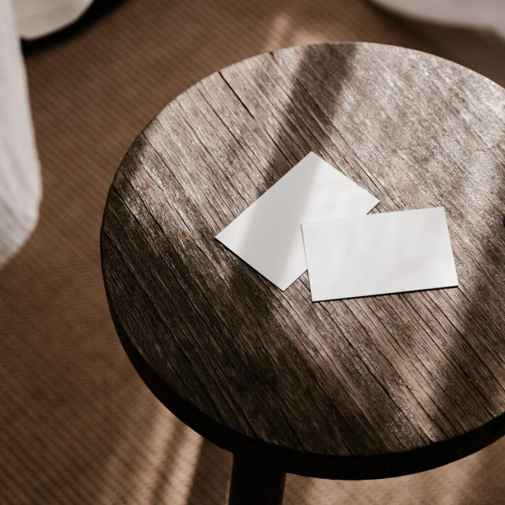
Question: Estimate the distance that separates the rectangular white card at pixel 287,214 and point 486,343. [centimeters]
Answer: 13.7 cm

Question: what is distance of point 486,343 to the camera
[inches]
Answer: 18.1 in

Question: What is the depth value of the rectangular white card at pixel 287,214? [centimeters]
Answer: 50.8 cm

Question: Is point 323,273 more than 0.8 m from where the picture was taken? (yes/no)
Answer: no

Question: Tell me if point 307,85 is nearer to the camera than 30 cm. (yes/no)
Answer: no

